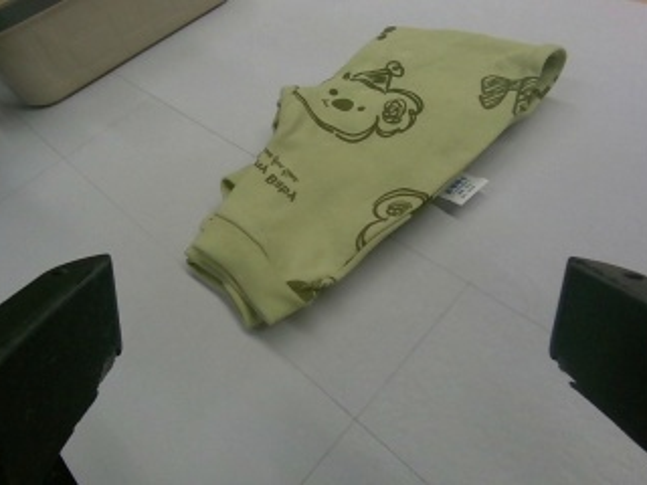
1. What is the depth value of the bin at (67,39)?
Options: 17 centimetres | 36 centimetres
36 centimetres
2. Can you tell how far the garment at (371,152) is from the camera?
Options: 6 centimetres | 3 centimetres | 27 centimetres | 13 centimetres
27 centimetres
3. The surface at (494,190) is it farther from camera than the surface at (45,49)?
Options: Yes | No
No
